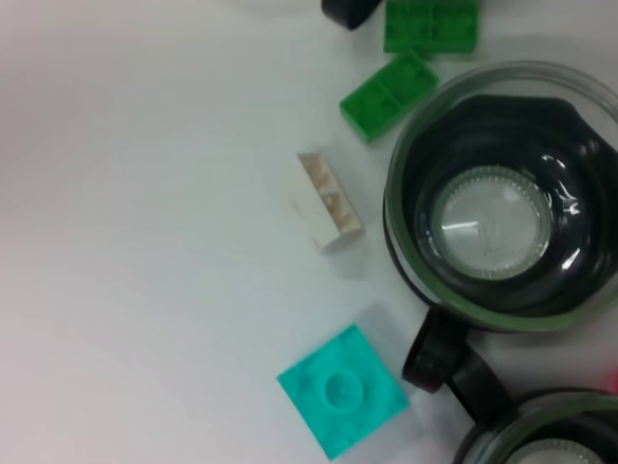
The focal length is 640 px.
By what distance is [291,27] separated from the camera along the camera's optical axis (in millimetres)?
242

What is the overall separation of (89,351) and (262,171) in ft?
0.289

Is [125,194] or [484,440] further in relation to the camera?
[125,194]

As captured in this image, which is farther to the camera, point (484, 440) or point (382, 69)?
point (382, 69)

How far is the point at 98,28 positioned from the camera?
247 millimetres

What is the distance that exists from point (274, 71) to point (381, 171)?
0.180 feet

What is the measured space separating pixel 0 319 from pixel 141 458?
0.071 meters

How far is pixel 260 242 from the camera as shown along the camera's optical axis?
0.230m

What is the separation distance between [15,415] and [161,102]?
0.401 feet

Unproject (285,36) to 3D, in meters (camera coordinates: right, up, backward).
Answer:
(-0.009, 0.073, -0.241)

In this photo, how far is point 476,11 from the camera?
230mm

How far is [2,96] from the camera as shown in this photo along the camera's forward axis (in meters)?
0.246

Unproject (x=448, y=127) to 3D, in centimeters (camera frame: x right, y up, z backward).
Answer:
(4.5, 3.4, -20.8)

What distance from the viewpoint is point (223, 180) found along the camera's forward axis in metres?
0.234

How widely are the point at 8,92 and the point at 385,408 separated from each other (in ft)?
0.592

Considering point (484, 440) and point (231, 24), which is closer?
point (484, 440)

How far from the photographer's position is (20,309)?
0.232m

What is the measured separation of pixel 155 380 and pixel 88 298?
0.038 meters

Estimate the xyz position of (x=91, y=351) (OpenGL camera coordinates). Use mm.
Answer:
(-76, -42, -228)

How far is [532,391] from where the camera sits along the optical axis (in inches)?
8.31

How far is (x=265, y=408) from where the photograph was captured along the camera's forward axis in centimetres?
22.0
